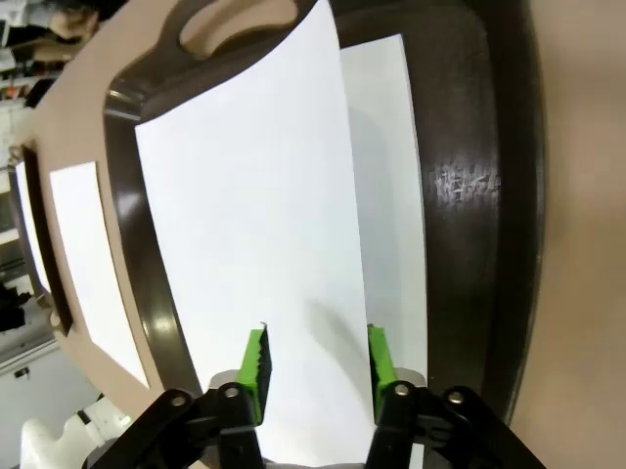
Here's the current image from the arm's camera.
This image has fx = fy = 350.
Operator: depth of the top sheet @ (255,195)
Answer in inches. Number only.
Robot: 7.6
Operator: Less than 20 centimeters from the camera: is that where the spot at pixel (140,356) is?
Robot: No
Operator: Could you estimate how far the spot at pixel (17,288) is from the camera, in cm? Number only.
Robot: 293.2
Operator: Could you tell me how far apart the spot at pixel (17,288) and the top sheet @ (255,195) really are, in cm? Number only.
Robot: 436.4
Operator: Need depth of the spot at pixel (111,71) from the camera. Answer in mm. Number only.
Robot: 267
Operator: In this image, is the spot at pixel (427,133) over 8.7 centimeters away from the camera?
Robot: Yes
